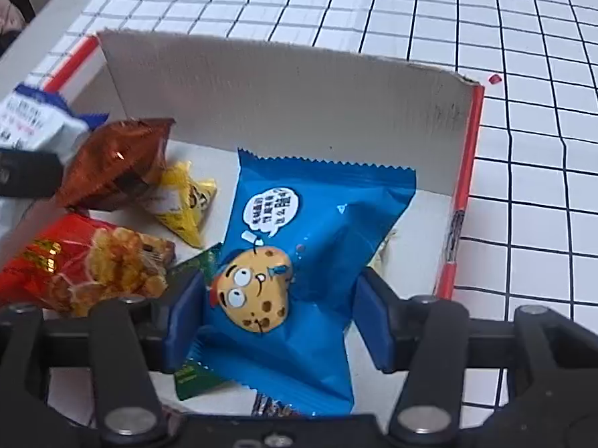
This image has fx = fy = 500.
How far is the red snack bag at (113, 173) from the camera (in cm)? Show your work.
Actual size: about 5.8 cm
Endpoints: (110, 210), (118, 120)
Apparent size = sqrt((118 - 110)^2 + (210 - 120)^2) = 90 px
Distance from the camera = focal length * actual size / apparent size = 500 * 5.8 / 90 = 32.2 cm
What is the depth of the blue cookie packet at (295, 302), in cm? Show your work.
Actual size: about 7.0 cm
Endpoints: (273, 398), (329, 161)
Apparent size = sqrt((329 - 273)^2 + (398 - 161)^2) = 244 px
Distance from the camera = focal length * actual size / apparent size = 500 * 7.0 / 244 = 14.3 cm
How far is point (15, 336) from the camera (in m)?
0.076
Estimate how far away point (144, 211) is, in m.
0.360
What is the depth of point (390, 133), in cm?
32.4
